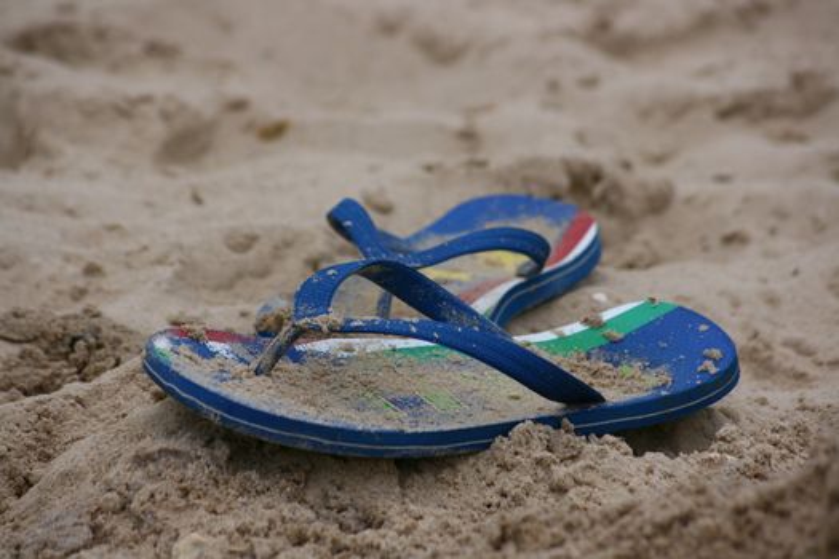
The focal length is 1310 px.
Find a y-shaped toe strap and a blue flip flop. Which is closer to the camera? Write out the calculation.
Y-shaped toe strap: pixel (432, 329), depth ≈ 55.4 cm
Blue flip flop: pixel (441, 369), depth ≈ 61.0 cm
Comparison: 55.4 < 61.0
Closer: y-shaped toe strap
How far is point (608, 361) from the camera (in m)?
0.629
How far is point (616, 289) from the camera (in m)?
0.749
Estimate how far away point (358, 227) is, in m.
0.686
